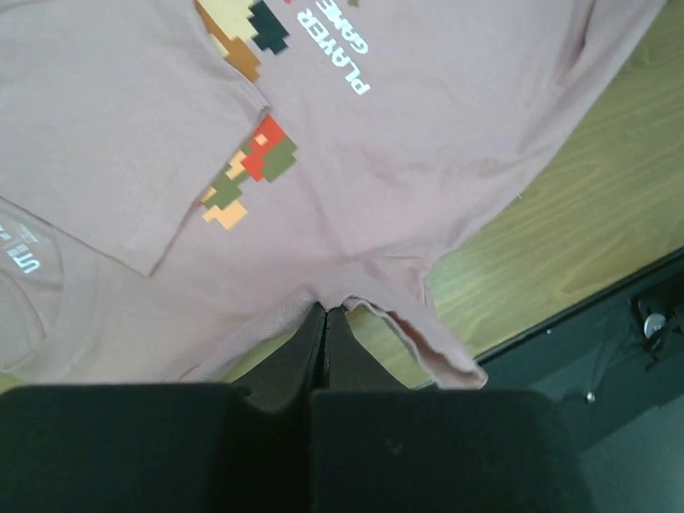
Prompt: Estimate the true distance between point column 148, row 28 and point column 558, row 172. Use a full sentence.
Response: The actual distance between point column 148, row 28 and point column 558, row 172 is close to 366 millimeters.

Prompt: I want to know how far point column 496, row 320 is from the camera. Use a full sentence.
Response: The distance between the camera and point column 496, row 320 comes out to 376 millimeters.

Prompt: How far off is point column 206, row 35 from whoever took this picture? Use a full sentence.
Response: The camera sees point column 206, row 35 at a depth of 308 millimeters.

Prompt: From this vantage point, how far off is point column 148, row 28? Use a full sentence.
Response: From the viewpoint of this photo, point column 148, row 28 is 301 millimeters away.

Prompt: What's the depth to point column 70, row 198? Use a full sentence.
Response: From the viewpoint of this photo, point column 70, row 198 is 293 millimeters away.

